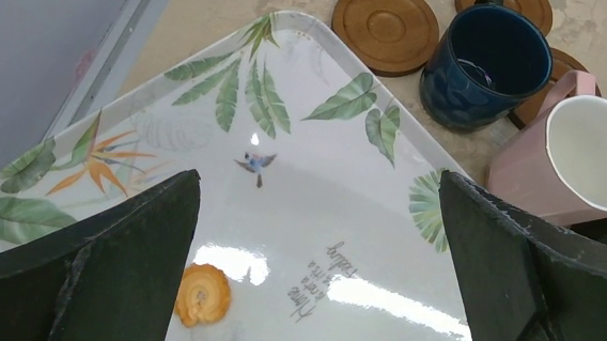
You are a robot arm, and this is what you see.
Quick sanity check: is the leaf-patterned tray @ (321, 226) closer than 10 cm to the end effector tips?
A) Yes
B) No
=> B) No
Quick sanity check: is the pinkish-white cup @ (582, 164) closer than 37 cm to the end effector tips?
A) Yes
B) No
=> A) Yes
